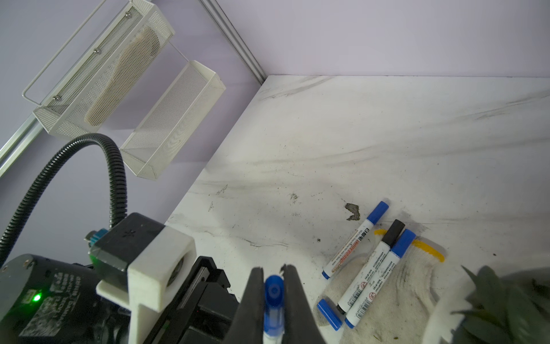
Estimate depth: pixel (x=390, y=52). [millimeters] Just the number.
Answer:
364
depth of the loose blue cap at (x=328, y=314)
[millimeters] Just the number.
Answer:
262
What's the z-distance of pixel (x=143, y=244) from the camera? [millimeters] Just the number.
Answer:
108
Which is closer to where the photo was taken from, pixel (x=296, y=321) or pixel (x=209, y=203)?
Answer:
pixel (x=296, y=321)
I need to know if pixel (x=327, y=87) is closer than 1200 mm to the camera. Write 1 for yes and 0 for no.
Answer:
1
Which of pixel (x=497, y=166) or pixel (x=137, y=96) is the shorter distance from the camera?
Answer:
pixel (x=497, y=166)
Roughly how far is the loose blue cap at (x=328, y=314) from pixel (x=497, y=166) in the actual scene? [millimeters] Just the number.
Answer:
279
